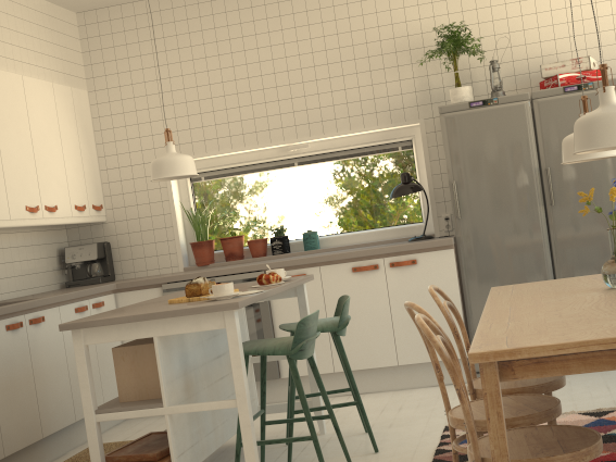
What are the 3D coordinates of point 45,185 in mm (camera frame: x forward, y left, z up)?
(6266, 1689, 292)

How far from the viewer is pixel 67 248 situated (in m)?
6.96

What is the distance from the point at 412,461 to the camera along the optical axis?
436cm

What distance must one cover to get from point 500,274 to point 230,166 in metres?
2.19

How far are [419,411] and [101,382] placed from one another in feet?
6.80

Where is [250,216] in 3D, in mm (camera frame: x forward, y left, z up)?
(7057, 419, 102)

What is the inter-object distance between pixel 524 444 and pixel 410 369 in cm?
343

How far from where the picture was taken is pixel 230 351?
12.9 ft

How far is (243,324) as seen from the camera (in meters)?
5.23

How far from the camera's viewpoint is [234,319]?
12.9ft

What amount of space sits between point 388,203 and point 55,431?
2.75 m

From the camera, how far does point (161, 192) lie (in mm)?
7013

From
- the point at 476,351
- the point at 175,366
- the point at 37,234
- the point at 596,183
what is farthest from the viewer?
the point at 37,234

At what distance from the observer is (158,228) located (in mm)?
7030

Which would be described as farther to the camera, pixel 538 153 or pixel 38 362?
pixel 538 153

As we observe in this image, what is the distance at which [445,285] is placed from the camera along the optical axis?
603 cm

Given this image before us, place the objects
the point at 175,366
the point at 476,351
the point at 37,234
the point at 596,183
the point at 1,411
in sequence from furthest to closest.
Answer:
the point at 37,234 → the point at 596,183 → the point at 1,411 → the point at 175,366 → the point at 476,351

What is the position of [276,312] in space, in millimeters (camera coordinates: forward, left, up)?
(6279, 204, -532)

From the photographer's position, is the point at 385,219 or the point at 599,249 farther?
the point at 385,219

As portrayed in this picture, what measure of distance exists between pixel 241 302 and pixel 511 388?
3.72ft

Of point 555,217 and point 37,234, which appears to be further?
point 37,234

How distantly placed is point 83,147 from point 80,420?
2.01 meters

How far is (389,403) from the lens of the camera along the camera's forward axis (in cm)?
578
